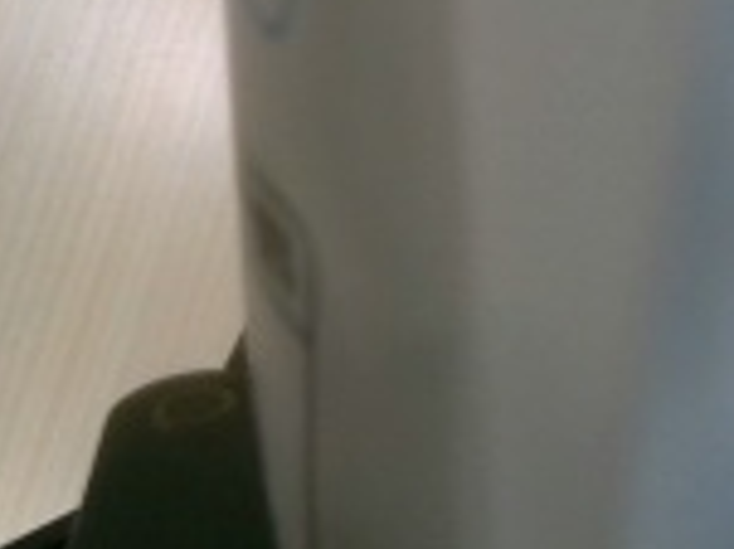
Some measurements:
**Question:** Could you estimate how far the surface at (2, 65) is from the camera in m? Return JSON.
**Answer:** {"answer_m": 0.219}

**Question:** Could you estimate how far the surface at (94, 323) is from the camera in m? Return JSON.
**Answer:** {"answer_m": 0.292}

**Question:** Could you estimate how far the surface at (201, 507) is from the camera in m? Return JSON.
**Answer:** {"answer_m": 0.073}

